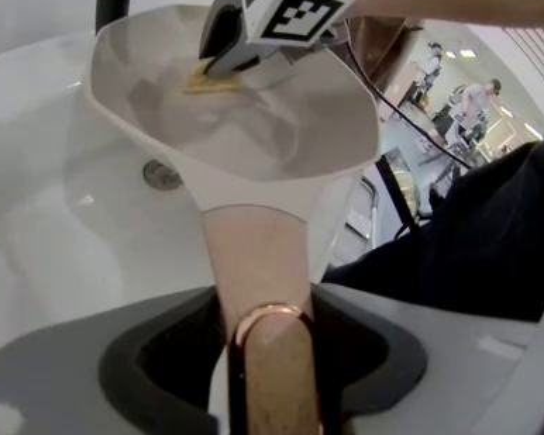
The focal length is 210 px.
Let me know the depth of the surface at (436, 49). Roughly is fine.
Answer: Around 2.29m.
Okay, the surface at (417, 61) versus the surface at (196, 256): which one's closer to the camera?
Answer: The surface at (196, 256), I think.
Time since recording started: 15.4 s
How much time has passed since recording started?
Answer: 15.4 seconds
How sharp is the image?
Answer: The image is somewhat soft and blurry, with wide-angle distortion towards the edges.
The surface at (205, 2) or the surface at (357, 27): which one is nearer the camera?
Answer: The surface at (205, 2) is nearer.
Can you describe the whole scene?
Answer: A gripper holds a light-coloured pan by its handle over a white sink, while another tool with a black-and-white marker presses a yellowish sponge-like piece inside the pan. Someone in dark clothing is close by on the right, and people and equipment can be seen in a bright room behind.
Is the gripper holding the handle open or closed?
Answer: It is closed around the handle.
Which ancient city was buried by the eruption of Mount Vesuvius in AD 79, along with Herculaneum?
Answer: Pompeii was buried by that eruption.
